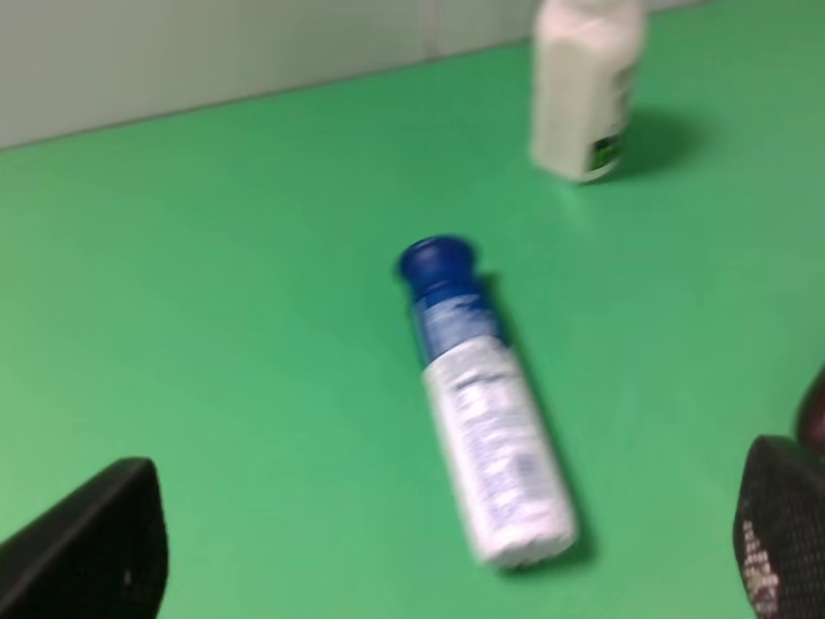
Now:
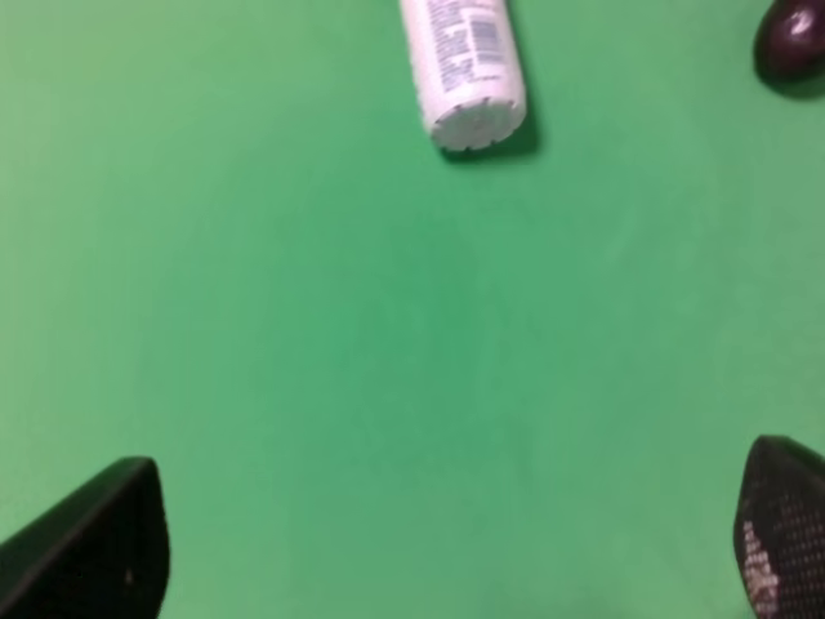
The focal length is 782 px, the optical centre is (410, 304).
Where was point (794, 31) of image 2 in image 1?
out of view
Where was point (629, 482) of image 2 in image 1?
out of view
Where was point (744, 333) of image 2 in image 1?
out of view
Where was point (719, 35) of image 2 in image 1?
[759, 417]
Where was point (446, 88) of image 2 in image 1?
[492, 529]
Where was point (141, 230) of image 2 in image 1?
out of view
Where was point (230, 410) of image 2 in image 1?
out of view
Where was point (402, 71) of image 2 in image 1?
[447, 483]
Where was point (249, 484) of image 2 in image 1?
out of view
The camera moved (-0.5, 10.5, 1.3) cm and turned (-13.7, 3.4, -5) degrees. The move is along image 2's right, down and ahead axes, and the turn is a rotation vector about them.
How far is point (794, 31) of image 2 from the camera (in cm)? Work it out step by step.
Same point in image 1: out of view, so can't triangulate
Depth ≈ 35.1 cm
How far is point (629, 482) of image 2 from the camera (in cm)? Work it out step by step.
Same point in image 1: out of view, so can't triangulate
Depth ≈ 34.0 cm
